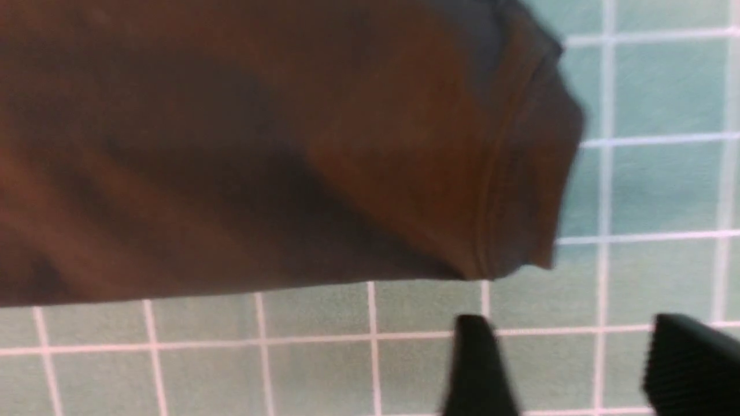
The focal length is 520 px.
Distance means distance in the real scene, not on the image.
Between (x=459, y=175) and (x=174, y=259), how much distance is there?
4.60 inches

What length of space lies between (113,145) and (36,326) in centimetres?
8.5

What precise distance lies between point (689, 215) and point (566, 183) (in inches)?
1.96

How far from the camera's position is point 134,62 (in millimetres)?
193

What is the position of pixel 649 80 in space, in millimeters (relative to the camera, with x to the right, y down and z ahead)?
(99, -51, 195)

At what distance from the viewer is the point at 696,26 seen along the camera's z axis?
191mm

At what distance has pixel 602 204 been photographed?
0.203 meters

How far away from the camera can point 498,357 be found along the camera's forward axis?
0.298ft

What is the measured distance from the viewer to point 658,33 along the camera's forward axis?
19.1cm

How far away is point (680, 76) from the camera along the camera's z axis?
0.636ft

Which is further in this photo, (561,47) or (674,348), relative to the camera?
(561,47)

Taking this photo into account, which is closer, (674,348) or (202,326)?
(674,348)

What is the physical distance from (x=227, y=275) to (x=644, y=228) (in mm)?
165

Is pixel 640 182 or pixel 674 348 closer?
pixel 674 348

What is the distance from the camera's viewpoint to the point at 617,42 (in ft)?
0.631

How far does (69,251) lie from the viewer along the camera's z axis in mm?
209

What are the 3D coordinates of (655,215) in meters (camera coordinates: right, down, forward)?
(0.106, -0.001, 0.203)

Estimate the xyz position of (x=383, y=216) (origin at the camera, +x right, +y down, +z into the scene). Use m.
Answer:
(0.001, 0.000, 0.203)

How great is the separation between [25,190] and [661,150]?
24.4 centimetres

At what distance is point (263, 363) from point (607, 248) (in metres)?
0.147

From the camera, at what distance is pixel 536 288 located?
0.209 meters
